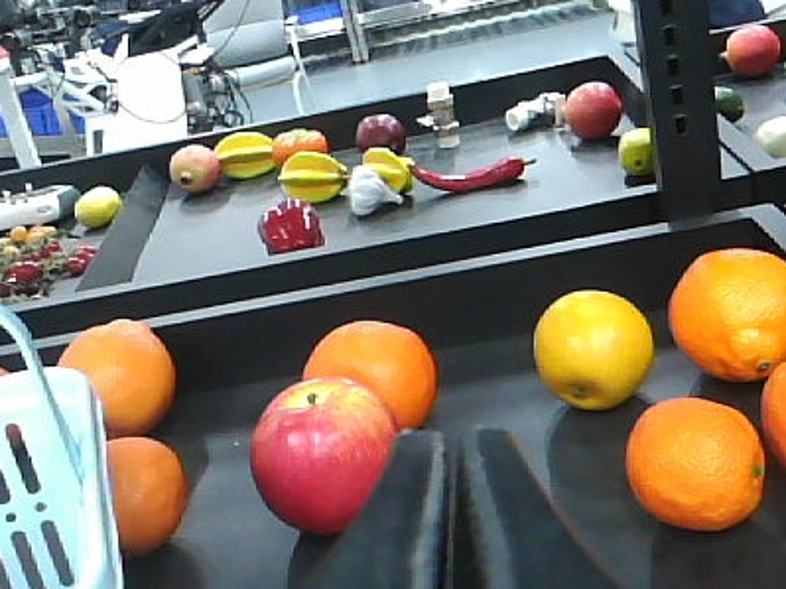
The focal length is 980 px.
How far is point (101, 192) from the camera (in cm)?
150.2
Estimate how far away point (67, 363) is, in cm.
78.2
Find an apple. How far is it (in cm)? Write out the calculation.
Pixel: (324, 436)
Edge pixels: (284, 519), (353, 382)
Span in the image = sqrt((353 - 284)^2 + (519 - 382)^2) = 153 px
Actual span ≈ 9.4 cm
Distance = focal length * actual span / span in the image = 980 * 9.4 / 153 = 60.2 cm
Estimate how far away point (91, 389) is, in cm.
52.4
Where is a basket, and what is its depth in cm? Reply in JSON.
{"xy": [22, 526], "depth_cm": 56.7}
